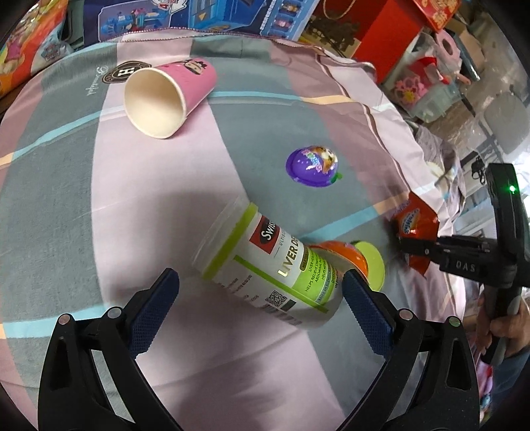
**If a gradient fades the image to black at its top edge, which of the tipped pink paper cup or the purple toy egg located at x=313, y=162 would be dimmed more?**
The tipped pink paper cup.

**In a camera coordinate system whose z axis points into the scene, would the tipped pink paper cup sit at a higher z than the white-and-green supplement bottle located at x=274, y=261?**
Yes.

**Is the right half of the image free of the tipped pink paper cup?**
Yes.

**To shift a zoomed-in viewing window from the tipped pink paper cup over to the white-and-green supplement bottle located at x=274, y=261, would the window move left or right?**
Right.

**Moving straight at a fixed speed, which of the purple toy egg located at x=313, y=162 or the white-and-green supplement bottle located at x=274, y=261 would take the camera fewer seconds to touch?**
The white-and-green supplement bottle.

